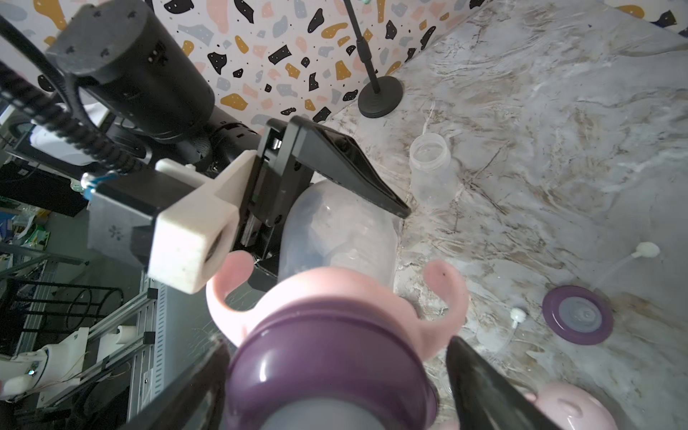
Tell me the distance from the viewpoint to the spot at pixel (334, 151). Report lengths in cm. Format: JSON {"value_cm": 14.7}
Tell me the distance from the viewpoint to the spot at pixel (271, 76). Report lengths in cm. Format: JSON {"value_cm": 60.8}
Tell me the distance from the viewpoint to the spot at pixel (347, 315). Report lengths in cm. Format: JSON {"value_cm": 7.2}
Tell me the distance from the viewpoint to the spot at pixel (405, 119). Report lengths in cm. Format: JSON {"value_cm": 56.3}
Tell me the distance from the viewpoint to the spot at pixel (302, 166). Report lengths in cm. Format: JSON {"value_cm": 16.4}
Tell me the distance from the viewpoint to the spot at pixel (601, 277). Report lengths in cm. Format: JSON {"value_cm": 32.8}
